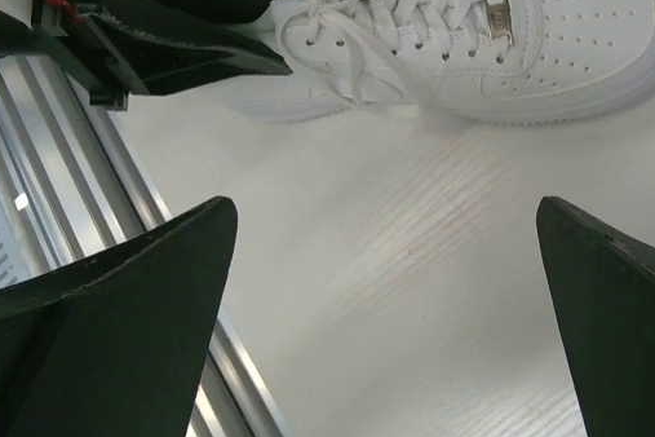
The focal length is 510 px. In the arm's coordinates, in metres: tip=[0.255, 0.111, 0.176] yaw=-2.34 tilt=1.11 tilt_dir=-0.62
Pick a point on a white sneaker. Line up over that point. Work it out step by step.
White sneaker: at (505, 42)
Going straight down, the gripper lands at: (464, 234)
Offset right in the image ≈ 0.032 m
Offset up in the image ≈ 0.094 m
Image right, in the arm's axes = (cos(yaw), sin(yaw)) = (cos(-2.34), sin(-2.34)) = (-0.696, -0.718)
Image up, in the arm's axes = (-sin(yaw), cos(yaw)) = (0.718, -0.696)
Move = offset right * image right + offset up * image up = 0.032 * (-0.696, -0.718) + 0.094 * (0.718, -0.696) = (0.045, -0.088) m
Target = tip + move = (0.255, 0.111) + (0.045, -0.088) = (0.300, 0.023) m
Distance to move = sqrt(0.045^2 + (-0.088)^2) = 0.099 m
Lined up to begin with (within 0.02 m)? 0.099 >= 0.02, so no
